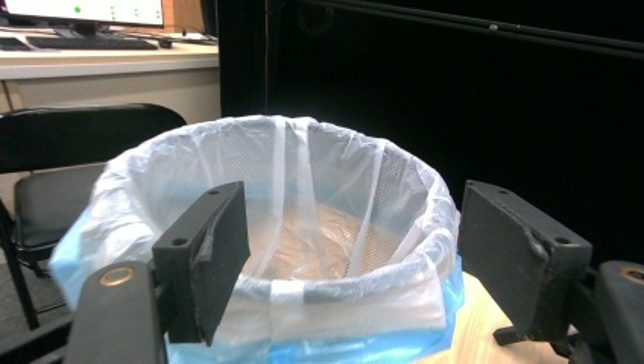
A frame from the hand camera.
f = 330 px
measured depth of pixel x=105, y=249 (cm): 15.8
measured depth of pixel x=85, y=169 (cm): 109.7
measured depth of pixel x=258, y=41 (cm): 146.7
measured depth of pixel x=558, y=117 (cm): 100.3
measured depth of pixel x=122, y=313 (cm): 5.4
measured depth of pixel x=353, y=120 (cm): 145.5
